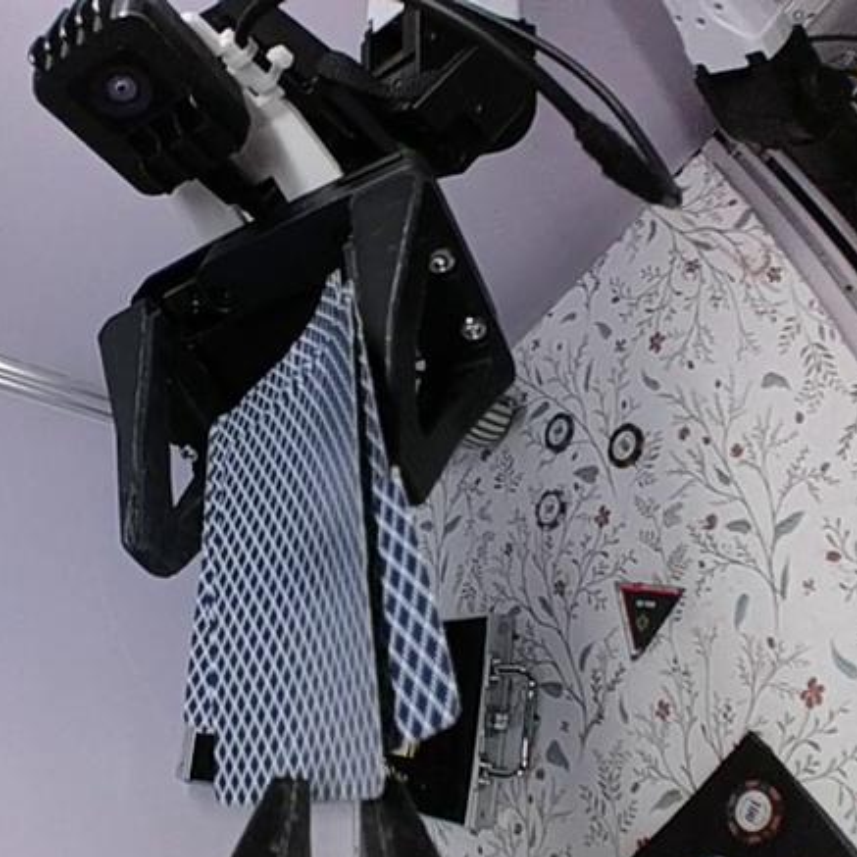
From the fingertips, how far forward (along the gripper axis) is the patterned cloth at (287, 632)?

Around 29 mm forward.

